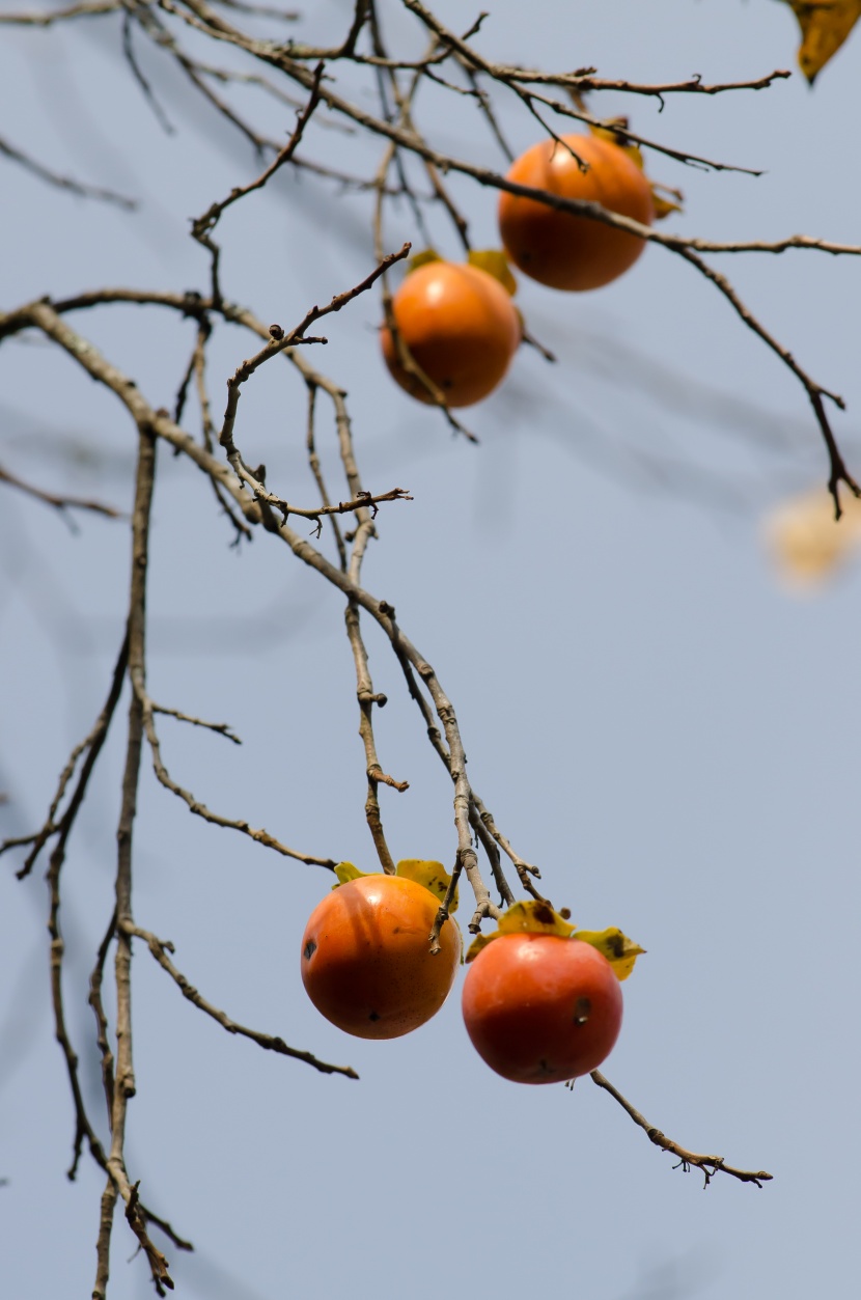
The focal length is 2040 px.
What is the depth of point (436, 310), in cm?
116.1
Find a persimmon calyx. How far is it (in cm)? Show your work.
Position in the image: (563, 930)
Edges: (476, 935), (644, 950)
Size in the image = sqrt((644 - 476)**2 + (950 - 935)**2) = 169 px
Physical size ~ 6.4 cm
Depth = focal length * physical size / size in the image = 2040 * 6.4 / 169 = 77.3 cm
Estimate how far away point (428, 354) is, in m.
1.167
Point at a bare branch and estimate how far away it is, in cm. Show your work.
Position in the image: (221, 1016)
Edges: (122, 924), (357, 1078)
Size in the image = sqrt((357 - 122)**2 + (1078 - 924)**2) = 281 px
Physical size ~ 12.2 cm
Depth = focal length * physical size / size in the image = 2040 * 12.2 / 281 = 88.6 cm
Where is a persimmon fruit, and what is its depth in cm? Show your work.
Position in the image: (378, 957)
Edges: (376, 1038), (380, 875)
Size in the image = sqrt((380 - 376)**2 + (1038 - 875)**2) = 163 px
Physical size ~ 6.6 cm
Depth = focal length * physical size / size in the image = 2040 * 6.6 / 163 = 82.6 cm
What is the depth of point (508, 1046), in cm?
76.6
